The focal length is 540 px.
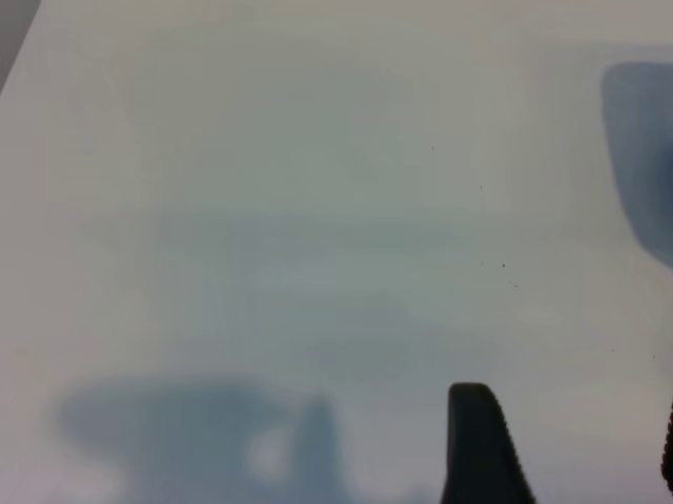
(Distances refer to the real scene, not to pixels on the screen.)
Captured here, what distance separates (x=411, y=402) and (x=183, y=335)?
0.361 ft

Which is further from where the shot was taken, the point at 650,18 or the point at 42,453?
the point at 650,18

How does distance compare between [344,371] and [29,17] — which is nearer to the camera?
[344,371]

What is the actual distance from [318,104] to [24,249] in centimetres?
17.6

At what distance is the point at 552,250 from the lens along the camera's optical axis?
0.290 metres

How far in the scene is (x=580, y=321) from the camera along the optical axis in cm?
27.2

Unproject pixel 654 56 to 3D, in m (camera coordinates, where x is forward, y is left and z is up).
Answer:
(0.368, -0.209, 0.122)

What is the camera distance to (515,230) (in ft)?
0.967

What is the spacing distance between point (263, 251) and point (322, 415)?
0.087 meters

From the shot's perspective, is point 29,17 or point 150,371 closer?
point 150,371

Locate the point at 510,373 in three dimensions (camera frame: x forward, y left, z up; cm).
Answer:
(25.6, -7.9, -6.4)

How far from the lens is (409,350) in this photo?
0.257m

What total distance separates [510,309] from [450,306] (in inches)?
1.19

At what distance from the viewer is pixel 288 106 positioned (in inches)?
12.78

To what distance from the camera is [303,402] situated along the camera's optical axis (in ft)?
0.796

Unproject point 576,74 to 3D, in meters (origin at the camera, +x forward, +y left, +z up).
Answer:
(0.354, -0.151, 0.106)

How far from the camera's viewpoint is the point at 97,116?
0.312m

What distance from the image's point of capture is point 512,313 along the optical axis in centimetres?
27.1

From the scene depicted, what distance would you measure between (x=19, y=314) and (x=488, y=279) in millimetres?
228

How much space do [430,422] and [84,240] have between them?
0.624 feet

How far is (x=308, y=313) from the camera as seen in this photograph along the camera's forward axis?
0.265 m
